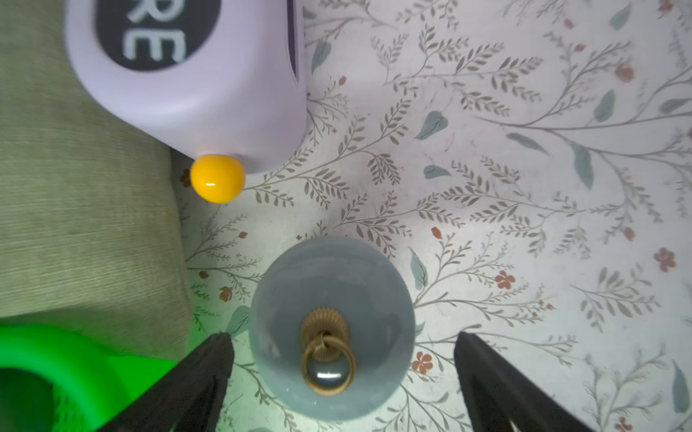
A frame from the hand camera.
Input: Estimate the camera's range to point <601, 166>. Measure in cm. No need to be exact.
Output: approximately 20 cm
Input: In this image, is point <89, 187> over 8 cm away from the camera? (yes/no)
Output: yes
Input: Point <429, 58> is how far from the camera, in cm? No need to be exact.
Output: approximately 22 cm
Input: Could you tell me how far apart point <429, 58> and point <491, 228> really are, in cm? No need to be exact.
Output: approximately 15 cm
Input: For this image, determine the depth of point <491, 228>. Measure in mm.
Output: approximately 202 mm
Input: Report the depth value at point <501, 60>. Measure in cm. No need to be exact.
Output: approximately 22 cm
